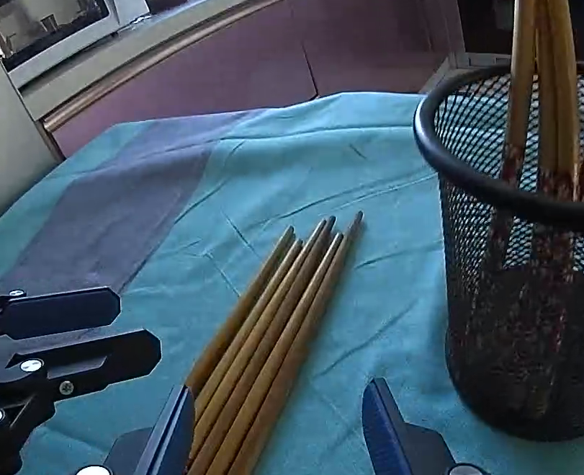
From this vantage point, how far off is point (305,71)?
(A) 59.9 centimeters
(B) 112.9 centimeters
B
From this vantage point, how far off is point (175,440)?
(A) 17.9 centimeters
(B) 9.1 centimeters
B
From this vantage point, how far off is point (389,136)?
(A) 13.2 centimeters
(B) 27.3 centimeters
B
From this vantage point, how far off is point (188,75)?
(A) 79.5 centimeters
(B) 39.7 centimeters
A
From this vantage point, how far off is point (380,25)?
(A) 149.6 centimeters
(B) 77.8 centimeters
A
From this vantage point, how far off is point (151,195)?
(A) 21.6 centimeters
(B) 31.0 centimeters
B
